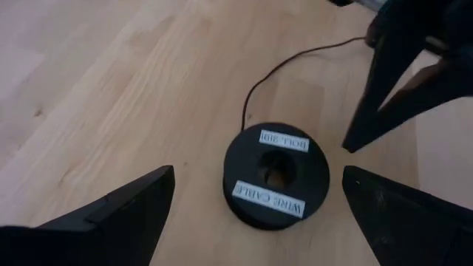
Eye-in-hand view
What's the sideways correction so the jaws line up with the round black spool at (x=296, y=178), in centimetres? 2.5 centimetres to the right.
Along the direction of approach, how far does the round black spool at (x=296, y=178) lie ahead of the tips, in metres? Around 0.030 metres to go.
